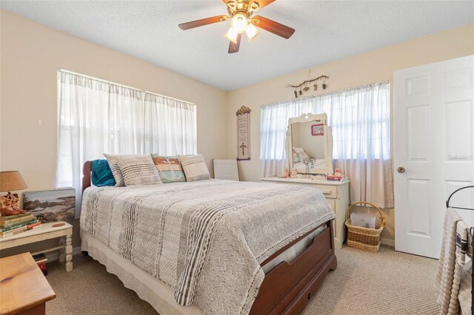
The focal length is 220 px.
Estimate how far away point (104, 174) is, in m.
2.47
